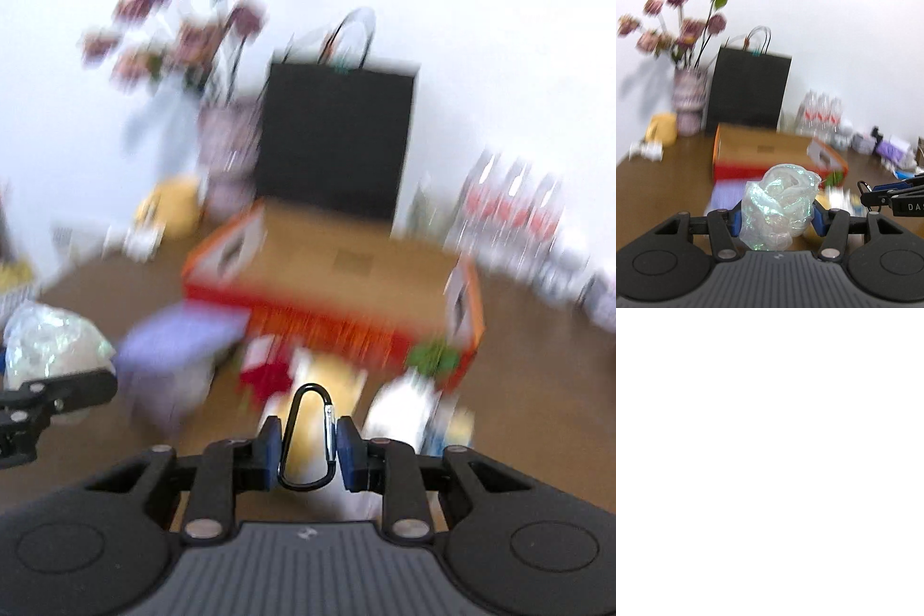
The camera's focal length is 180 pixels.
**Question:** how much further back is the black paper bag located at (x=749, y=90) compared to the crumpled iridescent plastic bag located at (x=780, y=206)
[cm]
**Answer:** 46.7

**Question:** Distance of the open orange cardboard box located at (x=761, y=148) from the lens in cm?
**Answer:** 59.3

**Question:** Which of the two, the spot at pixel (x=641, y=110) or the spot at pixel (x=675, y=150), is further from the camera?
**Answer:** spot at pixel (x=641, y=110)

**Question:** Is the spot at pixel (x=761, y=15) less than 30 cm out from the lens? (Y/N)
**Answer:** N

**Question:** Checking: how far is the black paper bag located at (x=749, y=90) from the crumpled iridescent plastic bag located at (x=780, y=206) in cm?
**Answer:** 53.8

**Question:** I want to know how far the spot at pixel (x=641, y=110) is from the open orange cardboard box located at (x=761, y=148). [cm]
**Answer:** 58.4

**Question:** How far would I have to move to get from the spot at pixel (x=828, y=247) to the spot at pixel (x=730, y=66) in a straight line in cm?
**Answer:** 60.2

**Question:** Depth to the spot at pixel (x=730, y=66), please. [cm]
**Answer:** 53.8

